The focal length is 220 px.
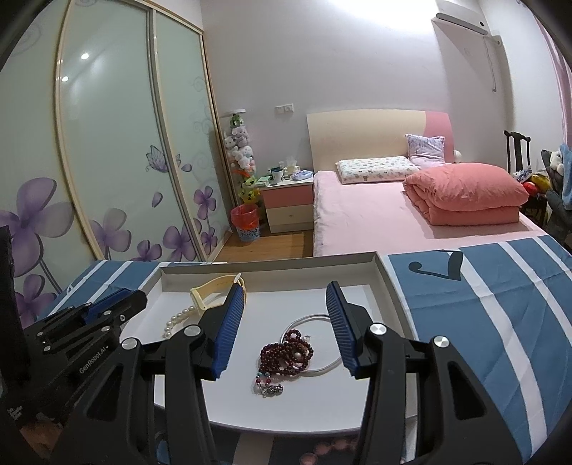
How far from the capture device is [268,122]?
192.9cm

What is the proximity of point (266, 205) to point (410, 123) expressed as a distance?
1581 millimetres

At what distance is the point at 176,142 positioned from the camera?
1.357 m

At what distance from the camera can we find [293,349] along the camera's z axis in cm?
18.5

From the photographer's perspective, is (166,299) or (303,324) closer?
(303,324)

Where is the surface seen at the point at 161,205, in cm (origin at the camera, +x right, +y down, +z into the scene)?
(-79.4, -17.3, 124.3)

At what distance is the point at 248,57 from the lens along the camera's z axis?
64.19 inches

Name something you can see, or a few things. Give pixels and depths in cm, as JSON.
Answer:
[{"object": "red beads", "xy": [286, 354], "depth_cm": 18.1}, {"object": "watch", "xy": [215, 288], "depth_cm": 27.5}]

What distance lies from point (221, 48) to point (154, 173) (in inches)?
61.75

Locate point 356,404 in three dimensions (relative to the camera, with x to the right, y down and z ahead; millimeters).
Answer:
(57, 138, 130)

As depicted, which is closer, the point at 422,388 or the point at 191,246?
the point at 422,388

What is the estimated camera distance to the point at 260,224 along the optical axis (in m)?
2.150

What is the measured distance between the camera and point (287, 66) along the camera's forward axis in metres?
1.648

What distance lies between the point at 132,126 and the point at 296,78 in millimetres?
1492

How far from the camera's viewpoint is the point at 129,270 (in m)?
0.387

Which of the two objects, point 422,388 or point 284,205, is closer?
point 422,388

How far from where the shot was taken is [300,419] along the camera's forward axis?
0.420ft

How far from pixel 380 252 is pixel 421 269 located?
0.593m
